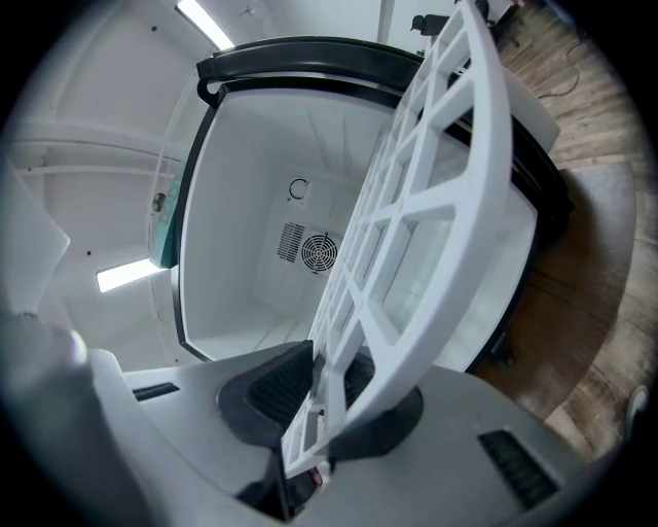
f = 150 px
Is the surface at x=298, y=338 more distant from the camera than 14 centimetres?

yep

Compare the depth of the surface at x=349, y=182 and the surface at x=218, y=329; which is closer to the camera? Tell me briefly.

The surface at x=218, y=329 is nearer.

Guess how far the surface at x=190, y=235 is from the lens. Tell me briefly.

About 15.9 centimetres.

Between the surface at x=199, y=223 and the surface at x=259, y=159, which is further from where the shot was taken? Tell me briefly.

The surface at x=259, y=159 is the farther one.

